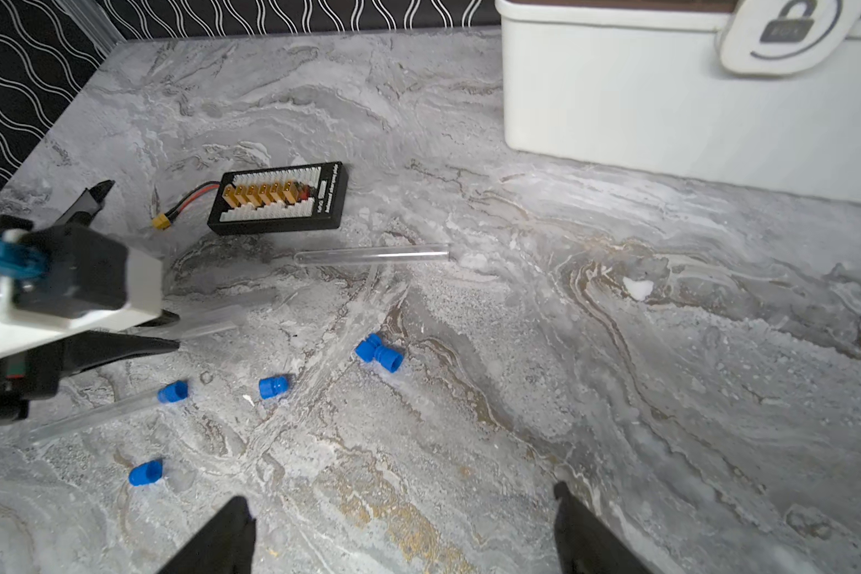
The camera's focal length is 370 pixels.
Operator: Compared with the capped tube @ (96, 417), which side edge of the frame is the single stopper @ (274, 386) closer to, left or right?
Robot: right
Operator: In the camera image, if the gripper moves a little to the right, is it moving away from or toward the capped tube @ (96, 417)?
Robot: away from
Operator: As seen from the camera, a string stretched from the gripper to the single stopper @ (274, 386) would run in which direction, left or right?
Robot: left
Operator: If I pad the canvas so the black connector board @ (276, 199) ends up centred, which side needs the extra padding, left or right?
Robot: left
